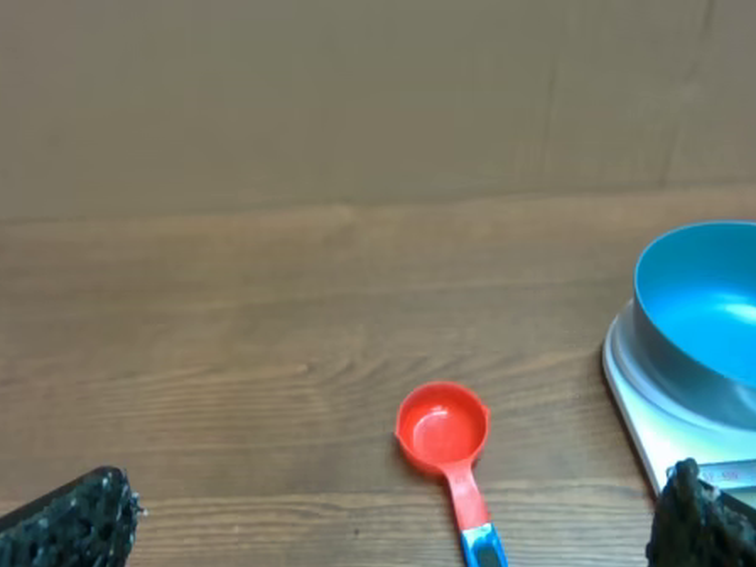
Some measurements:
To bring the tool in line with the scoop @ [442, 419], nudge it right.
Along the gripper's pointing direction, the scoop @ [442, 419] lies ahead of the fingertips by 25 centimetres.
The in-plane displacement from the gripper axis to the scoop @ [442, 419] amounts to 3 centimetres to the right and 18 centimetres down.
